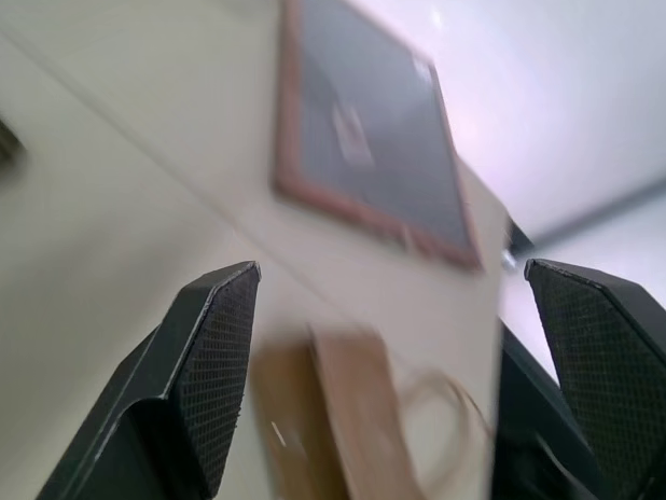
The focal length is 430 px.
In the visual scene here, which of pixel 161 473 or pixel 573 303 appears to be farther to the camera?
pixel 573 303

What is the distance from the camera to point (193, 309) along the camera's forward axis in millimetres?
70

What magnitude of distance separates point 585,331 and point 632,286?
11 millimetres

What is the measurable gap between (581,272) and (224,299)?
0.070 metres

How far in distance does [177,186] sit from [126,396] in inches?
11.78

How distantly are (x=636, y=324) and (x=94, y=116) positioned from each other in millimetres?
362

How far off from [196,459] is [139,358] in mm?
18

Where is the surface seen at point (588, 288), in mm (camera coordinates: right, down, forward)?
(47, 7, 78)

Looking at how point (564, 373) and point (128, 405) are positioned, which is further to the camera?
point (564, 373)

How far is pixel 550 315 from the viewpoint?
0.308 feet

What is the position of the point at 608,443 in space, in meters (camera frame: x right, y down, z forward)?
(0.047, 0.033, 0.071)

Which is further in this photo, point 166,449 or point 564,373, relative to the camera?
point 564,373

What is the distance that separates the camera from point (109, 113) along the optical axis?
1.085ft

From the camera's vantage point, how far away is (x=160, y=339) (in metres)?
0.064

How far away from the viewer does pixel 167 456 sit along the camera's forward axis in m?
0.061

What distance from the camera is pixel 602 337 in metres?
0.073

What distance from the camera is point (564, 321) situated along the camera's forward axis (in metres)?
0.088

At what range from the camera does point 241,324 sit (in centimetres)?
9.1

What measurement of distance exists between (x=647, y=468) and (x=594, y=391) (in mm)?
15

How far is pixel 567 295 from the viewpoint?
86 mm

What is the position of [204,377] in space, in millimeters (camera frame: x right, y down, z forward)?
(-20, 20, 67)
